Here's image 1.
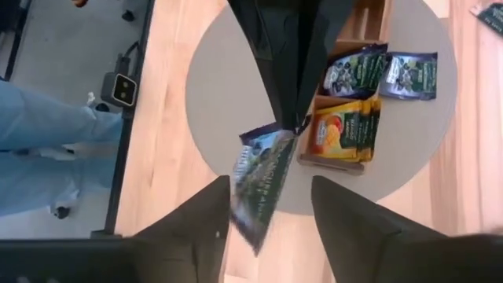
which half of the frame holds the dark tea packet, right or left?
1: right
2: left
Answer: 1: right
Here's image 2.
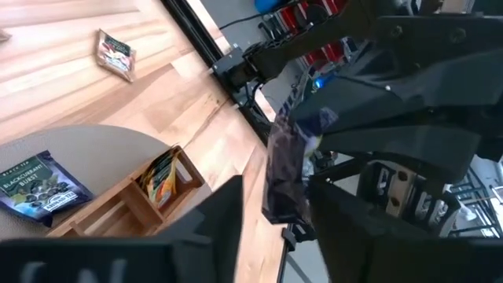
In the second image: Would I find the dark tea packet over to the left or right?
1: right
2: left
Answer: 2: left
